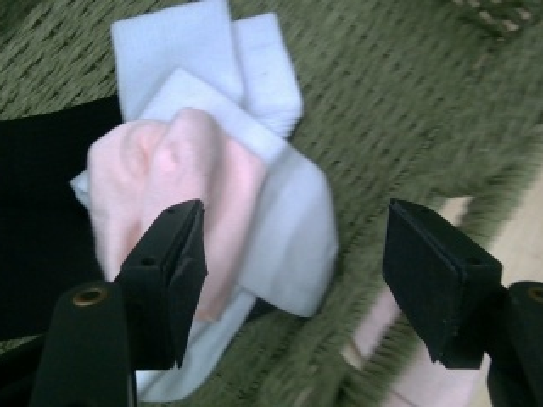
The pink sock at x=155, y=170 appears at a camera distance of 15.9 cm.
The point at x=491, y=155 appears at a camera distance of 14.5 cm.
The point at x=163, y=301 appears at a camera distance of 7.2 cm.
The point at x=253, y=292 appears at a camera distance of 19.3 cm.
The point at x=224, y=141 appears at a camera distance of 18.4 cm.
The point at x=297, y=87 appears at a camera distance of 22.6 cm.
